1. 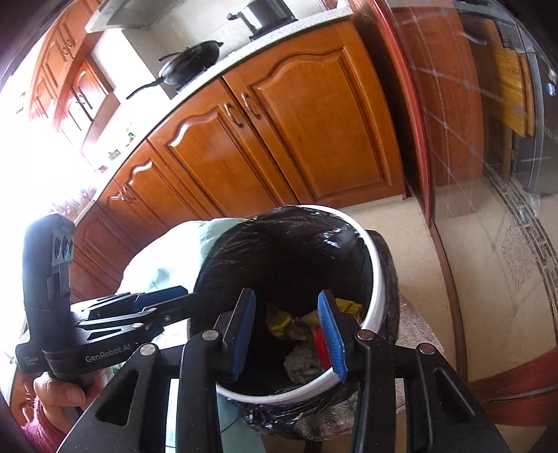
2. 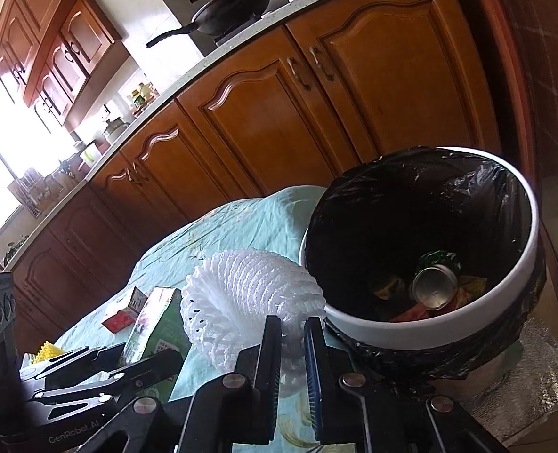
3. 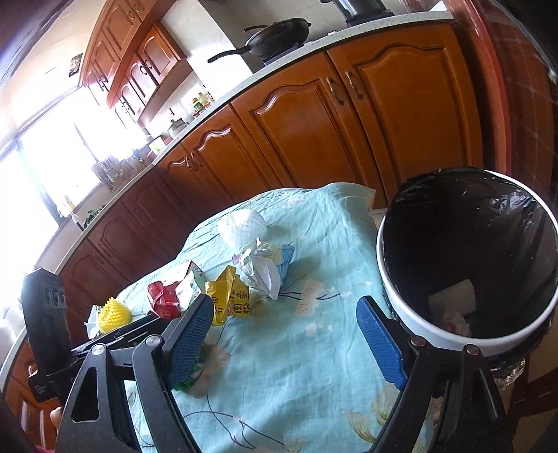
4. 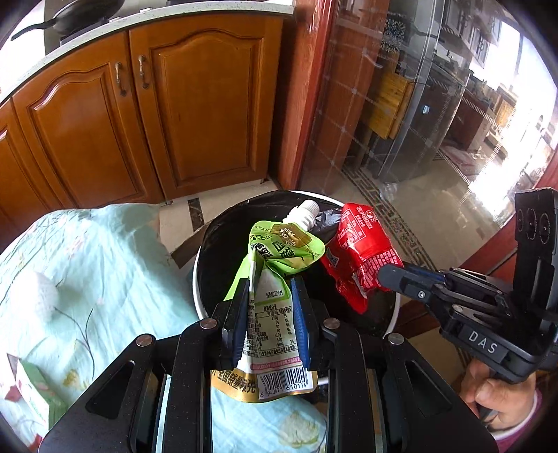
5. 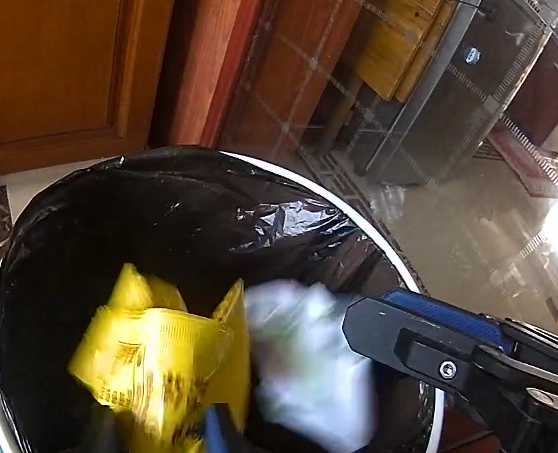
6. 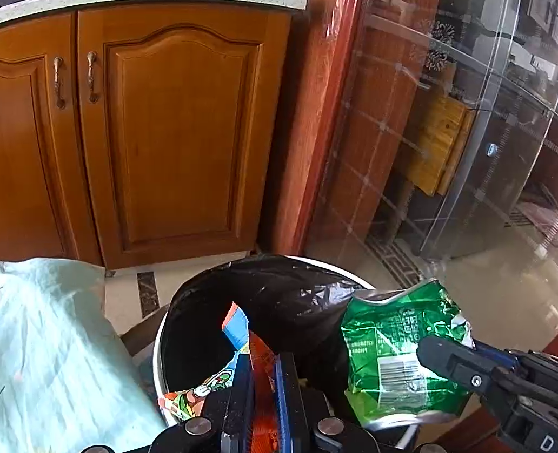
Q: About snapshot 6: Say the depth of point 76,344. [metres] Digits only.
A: 0.215
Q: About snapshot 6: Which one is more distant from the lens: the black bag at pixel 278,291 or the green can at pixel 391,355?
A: black bag
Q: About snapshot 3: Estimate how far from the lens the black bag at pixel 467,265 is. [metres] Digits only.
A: 0.219
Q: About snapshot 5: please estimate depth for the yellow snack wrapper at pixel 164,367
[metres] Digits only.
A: 0.109
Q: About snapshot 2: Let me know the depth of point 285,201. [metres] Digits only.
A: 0.408
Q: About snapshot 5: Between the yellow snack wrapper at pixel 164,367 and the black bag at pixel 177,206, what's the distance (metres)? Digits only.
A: 0.113
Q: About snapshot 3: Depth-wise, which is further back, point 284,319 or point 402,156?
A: point 402,156
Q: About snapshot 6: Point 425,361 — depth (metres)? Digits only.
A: 0.140
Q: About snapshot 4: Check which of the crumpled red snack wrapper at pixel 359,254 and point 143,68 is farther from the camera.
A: point 143,68
